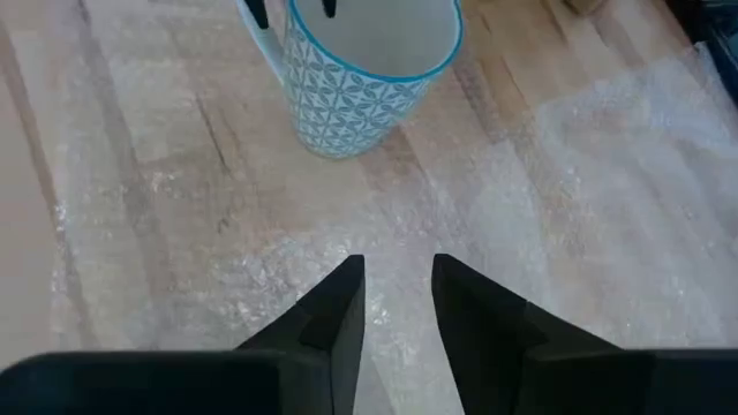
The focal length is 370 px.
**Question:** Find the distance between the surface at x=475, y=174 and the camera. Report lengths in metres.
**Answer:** It's 0.288 metres away.

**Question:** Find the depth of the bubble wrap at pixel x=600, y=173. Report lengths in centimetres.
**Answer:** I'd say 32.6 centimetres.

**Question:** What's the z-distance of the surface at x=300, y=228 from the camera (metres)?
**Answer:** Maybe 0.237 metres.

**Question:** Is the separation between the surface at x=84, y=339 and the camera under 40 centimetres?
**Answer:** yes

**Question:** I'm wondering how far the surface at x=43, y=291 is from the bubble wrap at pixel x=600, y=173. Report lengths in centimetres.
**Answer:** About 40.1 centimetres apart.

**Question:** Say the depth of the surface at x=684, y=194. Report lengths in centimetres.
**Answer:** Depth: 34.9 centimetres.

